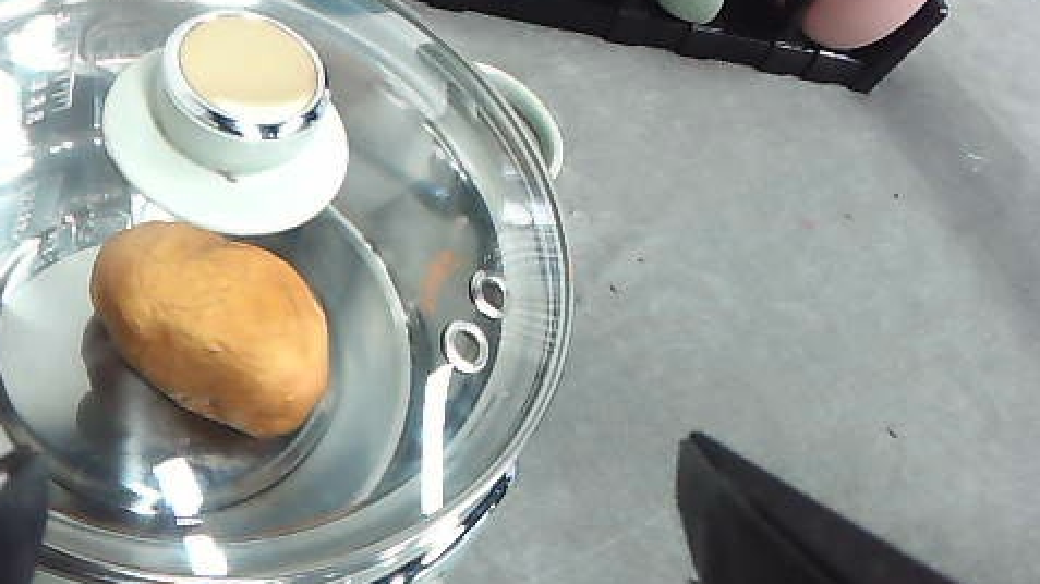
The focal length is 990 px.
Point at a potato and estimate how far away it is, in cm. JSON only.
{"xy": [221, 325], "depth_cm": 32.9}
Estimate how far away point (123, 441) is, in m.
0.362
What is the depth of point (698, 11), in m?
0.636
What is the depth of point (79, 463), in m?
0.350
